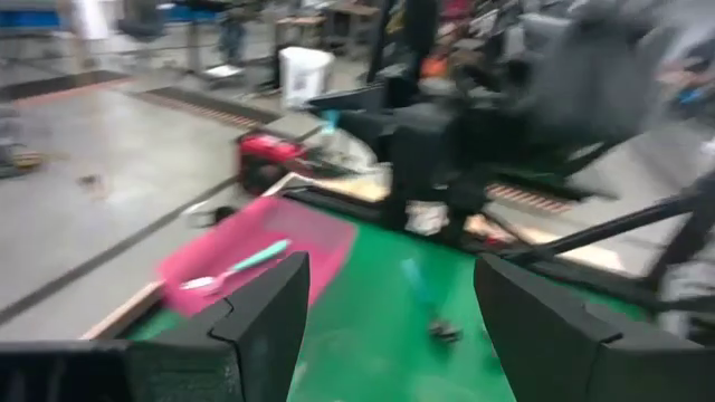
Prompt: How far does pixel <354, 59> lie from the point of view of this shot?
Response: About 5.34 meters.

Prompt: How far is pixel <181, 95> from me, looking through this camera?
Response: About 3.80 meters.

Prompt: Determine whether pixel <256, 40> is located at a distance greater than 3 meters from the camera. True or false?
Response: True.

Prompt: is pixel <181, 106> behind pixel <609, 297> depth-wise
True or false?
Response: True.

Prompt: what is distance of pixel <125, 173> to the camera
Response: About 2.35 meters.

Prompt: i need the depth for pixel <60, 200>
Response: About 2.02 meters.

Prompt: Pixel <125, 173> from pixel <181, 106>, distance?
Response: About 1.40 meters.

